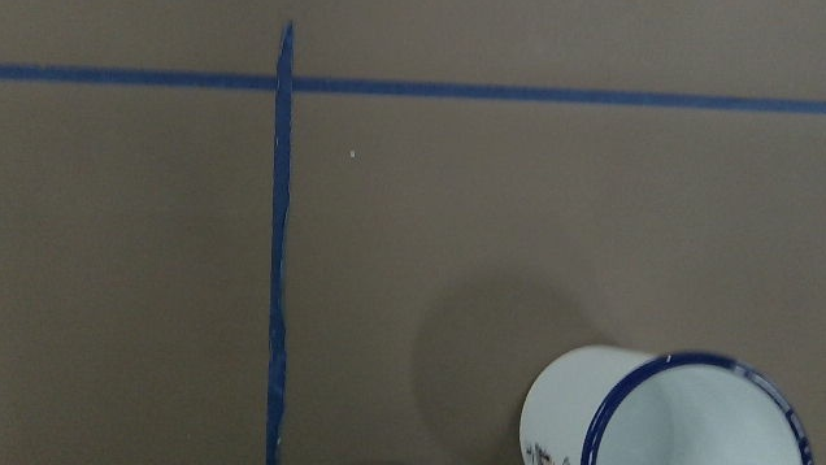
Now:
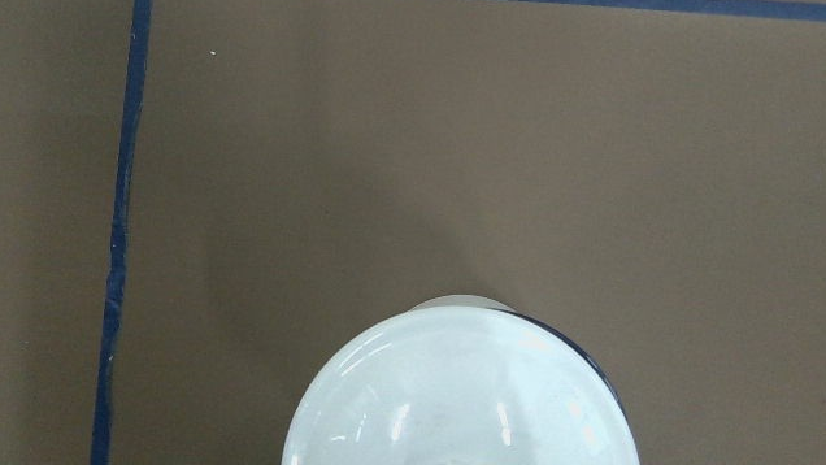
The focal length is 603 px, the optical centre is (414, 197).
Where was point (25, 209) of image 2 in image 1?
[183, 308]
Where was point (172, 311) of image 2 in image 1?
[332, 390]
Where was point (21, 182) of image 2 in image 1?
[177, 283]
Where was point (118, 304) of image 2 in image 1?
[281, 388]
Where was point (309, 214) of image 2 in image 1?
[447, 290]
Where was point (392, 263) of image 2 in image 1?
[521, 326]
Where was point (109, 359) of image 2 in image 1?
[276, 442]
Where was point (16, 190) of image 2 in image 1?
[173, 290]
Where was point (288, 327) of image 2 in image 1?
[438, 393]
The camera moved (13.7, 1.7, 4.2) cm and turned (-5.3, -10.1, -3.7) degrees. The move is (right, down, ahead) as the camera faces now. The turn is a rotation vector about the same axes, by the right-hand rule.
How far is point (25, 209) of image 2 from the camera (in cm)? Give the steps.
Same point in image 1: (183, 308)
Lens distortion: small
Without the rotation = (183, 308) rotated by (5.3, 10.1, 3.7) degrees = (296, 236)
Parallax in x = 296 - 25 = 271 px
Pixels from centre = 296 - 414 = -118 px
Depth = (focal length × move right - pixels from centre × move ahead) / parallax = (603 × 13.7 - (-118) × 4.2) / 271 = (8261.1 - (-495.6)) / 271 = 8756.7 / 271 = 32.3 cm
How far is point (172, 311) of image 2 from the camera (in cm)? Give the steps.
Same point in image 1: (332, 390)
Lens distortion: small
Without the rotation = (332, 390) rotated by (5.3, 10.1, 3.7) degrees = (429, 326)
Parallax in x = 429 - 172 = 257 px
Pixels from centre = 429 - 414 = 15 px
Depth = (focal length × move right - pixels from centre × move ahead) / parallax = (603 × 13.7 - 15 × 4.2) / 257 = (8261.1 - 63) / 257 = 8198.1 / 257 = 31.9 cm
